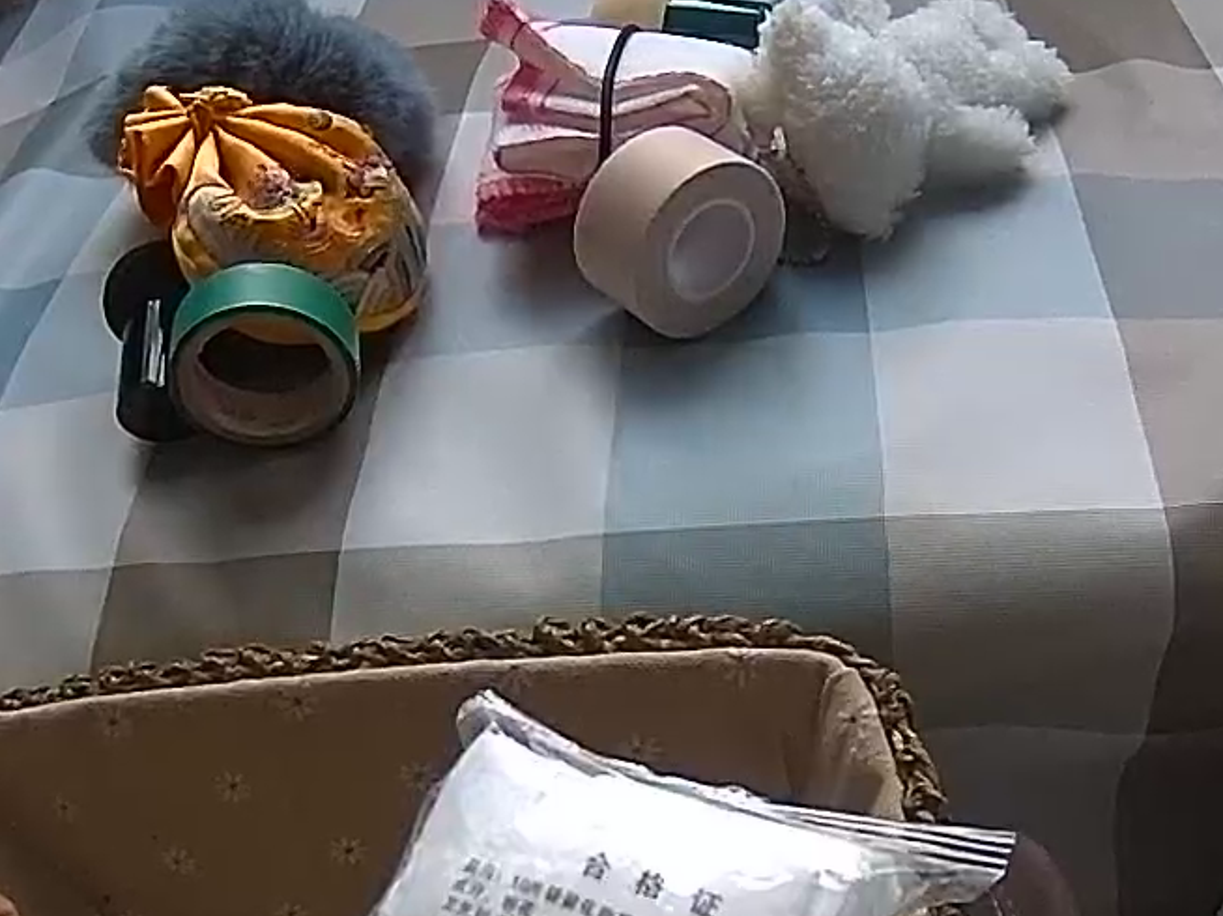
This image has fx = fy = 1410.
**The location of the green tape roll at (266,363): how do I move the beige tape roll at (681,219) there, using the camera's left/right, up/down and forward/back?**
Left: 10 centimeters; down: 3 centimeters; forward: 2 centimeters.

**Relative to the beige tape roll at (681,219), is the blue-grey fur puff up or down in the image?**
Up.

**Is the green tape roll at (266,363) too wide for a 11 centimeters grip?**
No.

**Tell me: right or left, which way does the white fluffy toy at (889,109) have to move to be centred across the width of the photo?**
Left.

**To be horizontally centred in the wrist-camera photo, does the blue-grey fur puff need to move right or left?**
Right.

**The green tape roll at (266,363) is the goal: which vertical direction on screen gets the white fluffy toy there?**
Down.

